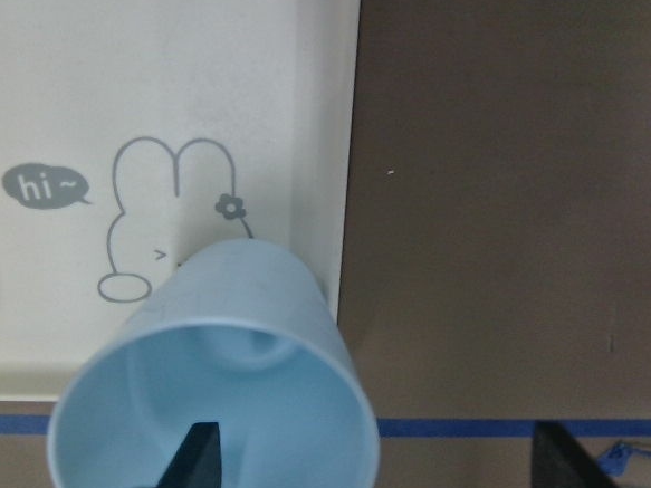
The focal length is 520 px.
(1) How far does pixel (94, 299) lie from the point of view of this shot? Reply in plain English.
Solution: The z-distance from the camera to pixel (94, 299) is 0.198m.
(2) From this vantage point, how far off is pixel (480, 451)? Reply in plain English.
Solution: The depth of pixel (480, 451) is 0.234m.
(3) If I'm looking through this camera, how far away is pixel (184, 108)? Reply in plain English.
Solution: From the lens, pixel (184, 108) is about 0.175m away.
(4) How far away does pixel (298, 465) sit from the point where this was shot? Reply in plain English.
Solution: From the viewpoint of this photo, pixel (298, 465) is 0.156m away.
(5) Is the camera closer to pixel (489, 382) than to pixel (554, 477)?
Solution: No
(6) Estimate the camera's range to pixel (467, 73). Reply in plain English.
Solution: The estimated depth of pixel (467, 73) from the camera is 0.177m.
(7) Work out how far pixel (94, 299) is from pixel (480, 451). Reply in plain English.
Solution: The segment joining pixel (94, 299) and pixel (480, 451) has a length of 0.178m.
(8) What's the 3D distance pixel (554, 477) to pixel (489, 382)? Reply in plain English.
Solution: The distance of pixel (554, 477) from pixel (489, 382) is about 0.092m.
